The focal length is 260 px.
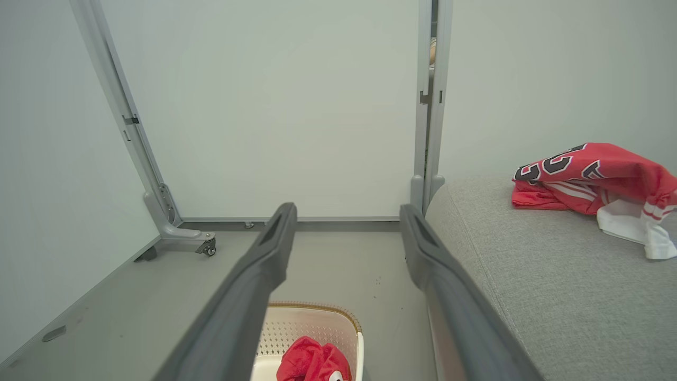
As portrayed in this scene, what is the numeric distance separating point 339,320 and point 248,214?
0.650m

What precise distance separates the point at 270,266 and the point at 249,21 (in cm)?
86.1

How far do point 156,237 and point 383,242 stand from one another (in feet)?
2.730

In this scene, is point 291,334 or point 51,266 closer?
point 291,334

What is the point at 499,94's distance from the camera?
0.725 meters

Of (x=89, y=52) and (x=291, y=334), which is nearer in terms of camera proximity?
(x=291, y=334)

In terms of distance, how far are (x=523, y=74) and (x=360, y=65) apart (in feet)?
1.470

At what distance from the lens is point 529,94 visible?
712mm

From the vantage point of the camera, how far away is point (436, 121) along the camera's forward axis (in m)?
0.783

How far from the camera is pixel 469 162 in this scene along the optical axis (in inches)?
32.23

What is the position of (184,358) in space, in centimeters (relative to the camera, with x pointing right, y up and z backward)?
(-3.2, -3.6, -5.4)

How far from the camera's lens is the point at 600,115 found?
703 millimetres

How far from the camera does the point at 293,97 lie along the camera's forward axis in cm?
81.4

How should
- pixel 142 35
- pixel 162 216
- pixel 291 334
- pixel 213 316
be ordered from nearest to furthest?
1. pixel 213 316
2. pixel 291 334
3. pixel 142 35
4. pixel 162 216

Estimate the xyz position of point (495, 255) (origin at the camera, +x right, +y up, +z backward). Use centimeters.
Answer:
(21.2, -8.6, -34.3)

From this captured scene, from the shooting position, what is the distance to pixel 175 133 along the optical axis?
3.025 feet

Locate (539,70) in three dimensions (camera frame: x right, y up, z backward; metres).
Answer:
(0.550, 0.326, -0.684)

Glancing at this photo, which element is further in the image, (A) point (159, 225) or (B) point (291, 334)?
(A) point (159, 225)

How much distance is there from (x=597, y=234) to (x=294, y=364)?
0.514 meters

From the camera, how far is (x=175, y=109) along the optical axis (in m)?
0.884

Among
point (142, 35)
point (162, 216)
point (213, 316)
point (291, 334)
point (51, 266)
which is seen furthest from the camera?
point (162, 216)

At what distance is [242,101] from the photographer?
840 millimetres

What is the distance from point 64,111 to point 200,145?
0.362 meters
